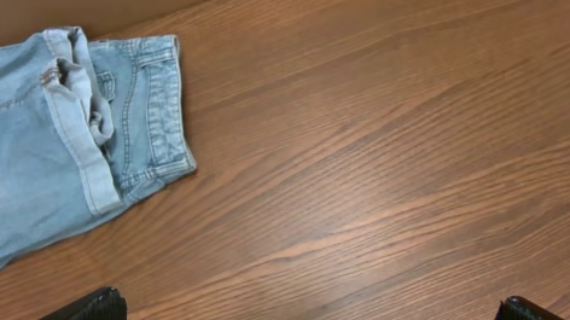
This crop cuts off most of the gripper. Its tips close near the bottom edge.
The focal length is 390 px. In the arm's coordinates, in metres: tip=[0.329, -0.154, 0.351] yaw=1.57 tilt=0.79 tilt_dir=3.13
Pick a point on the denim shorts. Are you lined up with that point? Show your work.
Denim shorts: at (54, 140)
Going straight down, the gripper lands at: (306, 308)
Offset right in the image ≈ -0.277 m
Offset up in the image ≈ 0.171 m
Image right, in the arm's axes = (cos(yaw), sin(yaw)) = (cos(1.57), sin(1.57)) = (0.001, 1.000)
Image up, in the arm's axes = (-sin(yaw), cos(yaw)) = (-1.000, 0.001)
Move = offset right · image right + offset up · image up = -0.277 · (0.001, 1.000) + 0.171 · (-1.000, 0.001) = (-0.171, -0.277) m
Target = tip + move = (0.329, -0.154) + (-0.171, -0.277) = (0.158, -0.431) m
Length of the move = √((-0.171)² + (-0.277)²) = 0.326 m
Lined up (within 0.02 m)? 0.326 ≥ 0.02, so no
